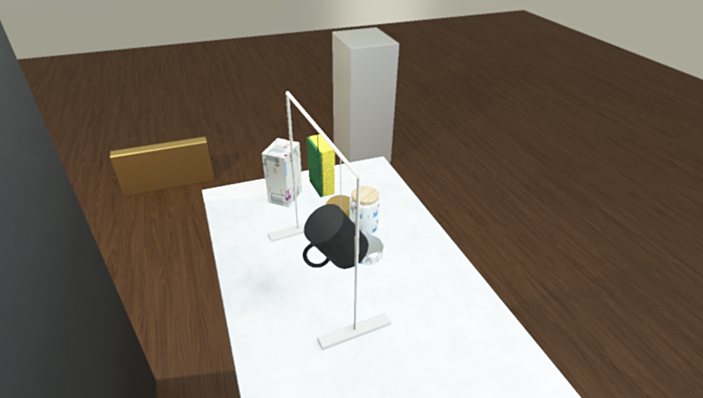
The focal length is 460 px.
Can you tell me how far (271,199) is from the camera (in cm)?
131.5

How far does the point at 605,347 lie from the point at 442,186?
1.296m

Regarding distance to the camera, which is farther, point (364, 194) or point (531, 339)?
point (364, 194)

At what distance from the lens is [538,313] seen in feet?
6.842

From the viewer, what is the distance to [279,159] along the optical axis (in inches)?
48.03

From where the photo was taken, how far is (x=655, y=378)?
1.827 m

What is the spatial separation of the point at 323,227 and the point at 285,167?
1.411 ft

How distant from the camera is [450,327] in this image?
38.46 inches

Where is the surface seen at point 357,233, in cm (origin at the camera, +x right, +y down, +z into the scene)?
(1.0, 6.0, 79.6)

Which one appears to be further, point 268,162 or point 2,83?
point 268,162

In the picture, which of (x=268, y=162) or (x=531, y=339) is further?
(x=268, y=162)

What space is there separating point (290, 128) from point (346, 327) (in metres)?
0.458

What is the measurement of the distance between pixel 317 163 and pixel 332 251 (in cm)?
18.3

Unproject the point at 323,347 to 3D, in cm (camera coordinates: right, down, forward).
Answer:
(-5.8, 30.1, 91.9)

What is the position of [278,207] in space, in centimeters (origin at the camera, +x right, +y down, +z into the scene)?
(-21.0, 2.5, 131.1)

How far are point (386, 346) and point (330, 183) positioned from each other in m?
0.356

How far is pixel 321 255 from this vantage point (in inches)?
45.36

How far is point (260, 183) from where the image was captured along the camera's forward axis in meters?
1.409

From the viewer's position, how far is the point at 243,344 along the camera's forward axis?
36.84 inches

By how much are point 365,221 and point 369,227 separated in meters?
0.025

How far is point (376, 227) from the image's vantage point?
121.6cm
